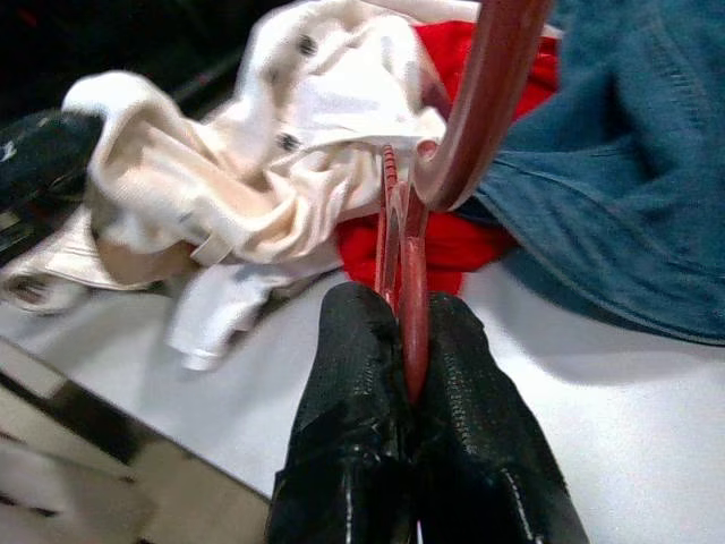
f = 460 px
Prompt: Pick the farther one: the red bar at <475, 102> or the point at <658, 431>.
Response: the point at <658, 431>

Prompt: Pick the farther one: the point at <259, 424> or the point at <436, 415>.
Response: the point at <259, 424>

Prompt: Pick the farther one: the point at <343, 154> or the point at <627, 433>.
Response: the point at <343, 154>

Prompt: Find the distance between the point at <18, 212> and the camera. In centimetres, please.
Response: 22.5 centimeters

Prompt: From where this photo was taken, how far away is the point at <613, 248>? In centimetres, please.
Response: 19.6 centimeters

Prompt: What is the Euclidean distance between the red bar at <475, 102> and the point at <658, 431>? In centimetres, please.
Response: 17.7 centimeters

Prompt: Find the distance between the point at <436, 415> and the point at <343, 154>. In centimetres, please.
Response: 23.1 centimeters

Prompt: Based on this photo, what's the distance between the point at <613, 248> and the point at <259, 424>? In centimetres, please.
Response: 19.7 centimeters

